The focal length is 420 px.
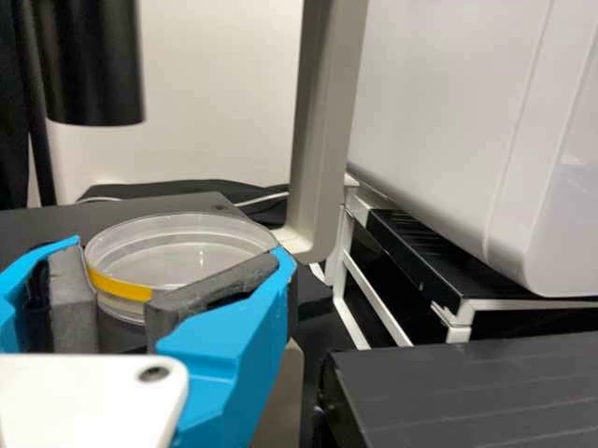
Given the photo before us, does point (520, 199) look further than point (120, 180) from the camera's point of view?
No

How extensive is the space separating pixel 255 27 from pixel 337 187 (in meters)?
0.505

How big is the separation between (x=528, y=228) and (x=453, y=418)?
110 mm

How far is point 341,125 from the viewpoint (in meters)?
0.247

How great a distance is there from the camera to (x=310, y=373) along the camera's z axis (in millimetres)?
373

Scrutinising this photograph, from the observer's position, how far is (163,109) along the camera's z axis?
67.7cm

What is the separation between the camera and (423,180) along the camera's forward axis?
12.08 inches

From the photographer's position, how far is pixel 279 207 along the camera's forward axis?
23.91 inches

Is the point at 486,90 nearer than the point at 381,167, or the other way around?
the point at 486,90

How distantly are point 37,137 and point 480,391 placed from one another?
2.360 feet

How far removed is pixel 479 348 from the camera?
207mm

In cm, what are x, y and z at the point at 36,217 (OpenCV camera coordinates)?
(-16.2, -0.2, 26.4)

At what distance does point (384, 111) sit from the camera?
0.364m

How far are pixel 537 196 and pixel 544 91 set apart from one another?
0.052 meters

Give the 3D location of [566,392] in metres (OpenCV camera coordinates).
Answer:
(0.117, 0.074, 0.182)

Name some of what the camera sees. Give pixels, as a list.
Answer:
- petri dish (187,250)

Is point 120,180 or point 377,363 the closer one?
point 377,363

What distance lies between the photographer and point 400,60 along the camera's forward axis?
13.45 inches
